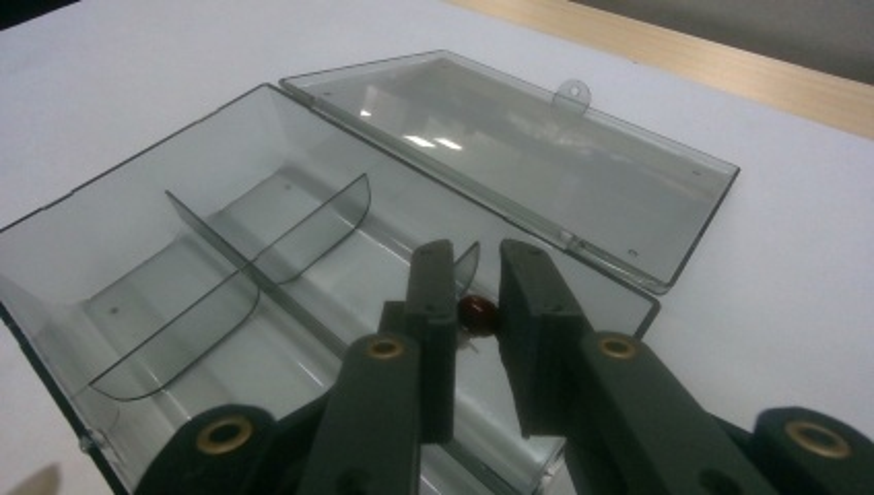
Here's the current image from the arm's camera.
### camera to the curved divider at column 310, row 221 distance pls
roughly 17.7 centimeters

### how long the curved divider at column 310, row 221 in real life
roughly 5.5 centimeters

